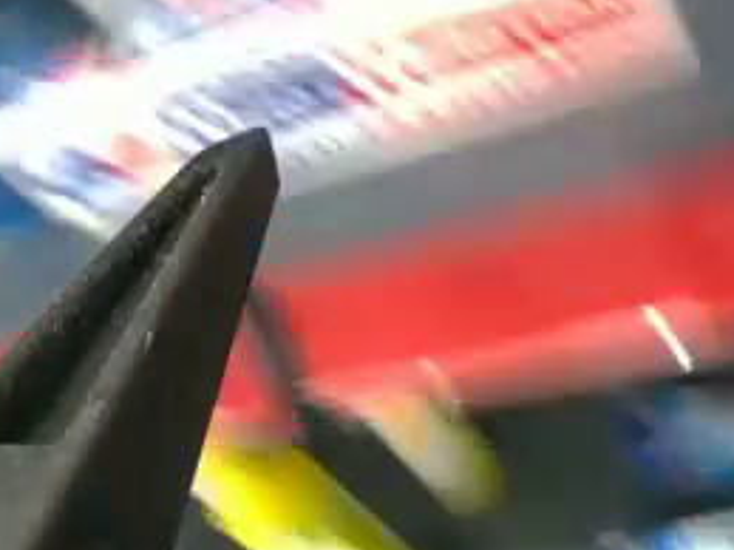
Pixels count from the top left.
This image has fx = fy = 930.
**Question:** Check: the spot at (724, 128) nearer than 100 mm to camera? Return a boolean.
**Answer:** false

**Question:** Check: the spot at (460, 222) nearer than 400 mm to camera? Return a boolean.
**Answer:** true

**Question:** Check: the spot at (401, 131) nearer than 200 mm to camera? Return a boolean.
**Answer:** false

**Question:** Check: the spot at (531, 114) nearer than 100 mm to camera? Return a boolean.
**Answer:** false

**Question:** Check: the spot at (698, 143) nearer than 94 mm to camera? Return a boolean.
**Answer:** false

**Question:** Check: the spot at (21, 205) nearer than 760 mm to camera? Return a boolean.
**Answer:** true

